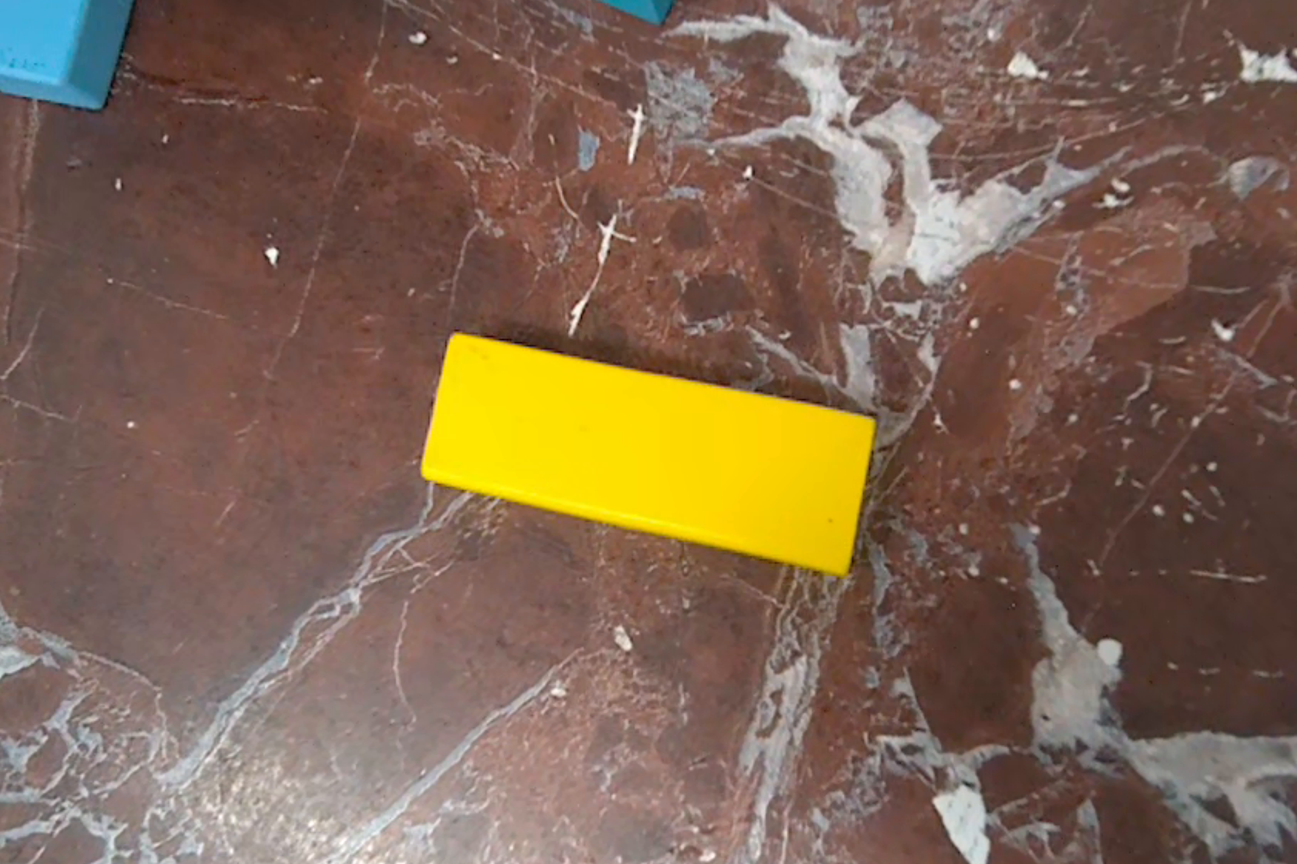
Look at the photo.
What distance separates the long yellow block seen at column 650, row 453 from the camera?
21.2 cm
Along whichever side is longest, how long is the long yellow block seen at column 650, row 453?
9.1 cm
